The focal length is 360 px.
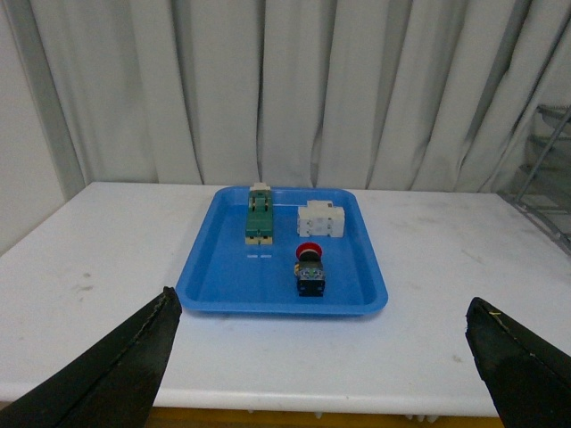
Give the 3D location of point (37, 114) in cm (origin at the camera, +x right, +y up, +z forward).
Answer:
(-43.6, 18.5, 62.2)

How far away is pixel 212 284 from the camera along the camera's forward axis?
497mm

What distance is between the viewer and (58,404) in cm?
6.1

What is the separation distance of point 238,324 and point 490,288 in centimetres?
35.8

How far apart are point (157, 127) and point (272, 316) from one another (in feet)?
1.417

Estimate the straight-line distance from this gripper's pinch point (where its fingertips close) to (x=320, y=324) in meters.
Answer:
0.355

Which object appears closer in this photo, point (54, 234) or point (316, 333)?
point (316, 333)

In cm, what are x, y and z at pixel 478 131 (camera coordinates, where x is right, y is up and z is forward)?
(37.2, 16.9, 67.9)

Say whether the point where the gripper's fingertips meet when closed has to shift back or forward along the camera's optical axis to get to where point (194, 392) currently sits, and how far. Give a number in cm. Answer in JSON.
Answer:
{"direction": "forward", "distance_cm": 25.5}

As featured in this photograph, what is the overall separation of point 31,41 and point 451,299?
0.773 meters

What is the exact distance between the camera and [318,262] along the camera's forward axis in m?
0.490

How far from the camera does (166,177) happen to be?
74.2 cm

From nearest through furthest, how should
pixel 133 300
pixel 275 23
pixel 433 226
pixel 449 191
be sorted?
pixel 133 300, pixel 275 23, pixel 433 226, pixel 449 191

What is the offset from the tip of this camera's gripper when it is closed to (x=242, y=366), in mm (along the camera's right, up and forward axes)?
(-55, -137, 281)

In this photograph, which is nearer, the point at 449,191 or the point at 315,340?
the point at 315,340

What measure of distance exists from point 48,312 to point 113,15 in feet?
1.521

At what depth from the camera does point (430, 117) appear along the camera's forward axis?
67.5 centimetres

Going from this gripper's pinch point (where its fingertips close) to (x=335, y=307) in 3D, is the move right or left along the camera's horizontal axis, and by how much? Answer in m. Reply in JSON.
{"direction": "right", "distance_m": 0.051}

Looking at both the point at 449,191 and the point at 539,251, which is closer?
the point at 539,251

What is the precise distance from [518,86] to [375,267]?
0.439 m

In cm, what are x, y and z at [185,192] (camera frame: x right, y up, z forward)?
(-20.7, 5.6, 73.8)

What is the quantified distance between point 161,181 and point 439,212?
22.34 inches

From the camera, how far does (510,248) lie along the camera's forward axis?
1.939ft

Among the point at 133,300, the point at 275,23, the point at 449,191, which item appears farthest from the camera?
the point at 449,191

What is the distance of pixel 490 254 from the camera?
575 millimetres

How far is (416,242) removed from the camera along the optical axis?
0.597 m

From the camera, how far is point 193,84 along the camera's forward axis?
2.084ft
